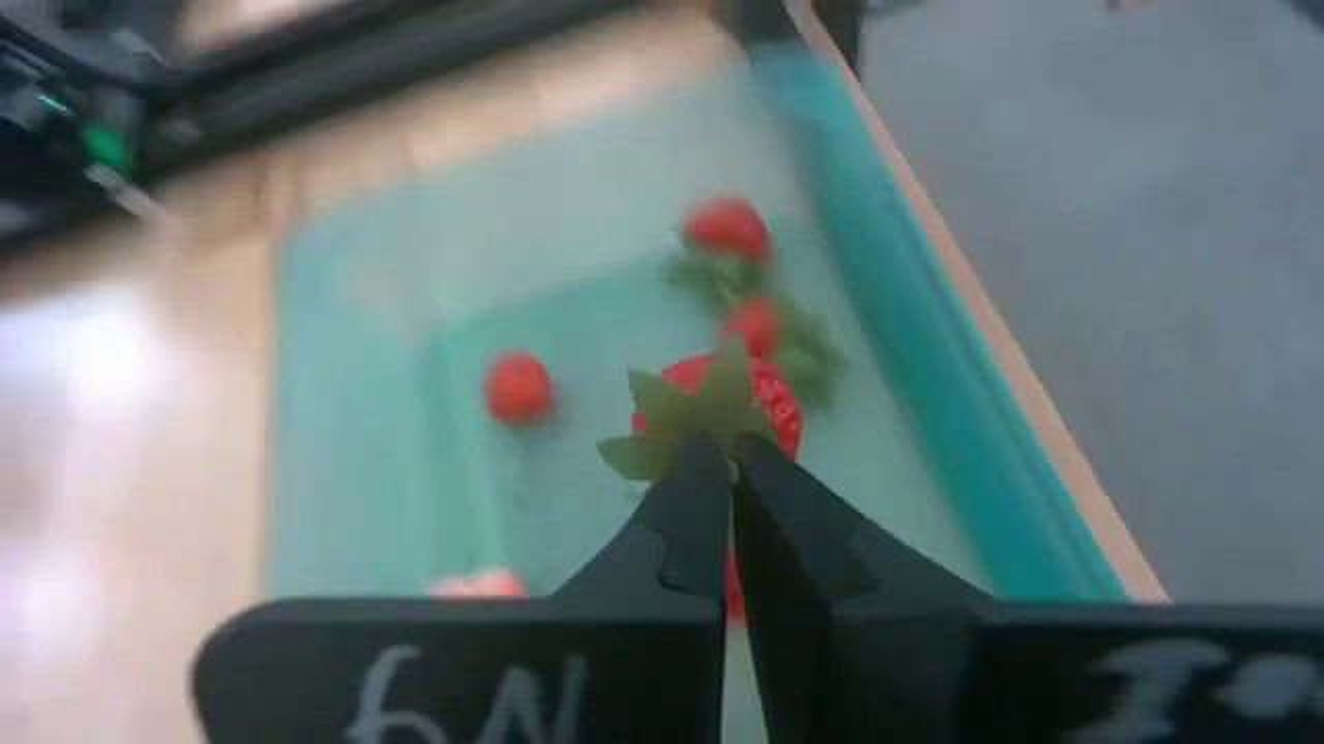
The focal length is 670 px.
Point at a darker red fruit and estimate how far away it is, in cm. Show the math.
Position in the image: (725, 228)
Edge pixels: (687, 217), (768, 234)
Span in pixels = √((768 - 687)² + (234 - 217)²) = 83 px
Physical span ≈ 3.0 cm
Depth = focal length × physical span / span in pixels = 670 × 3.0 / 83 = 24.2 cm
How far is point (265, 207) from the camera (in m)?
0.33
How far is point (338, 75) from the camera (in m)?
0.34
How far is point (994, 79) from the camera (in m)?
1.13
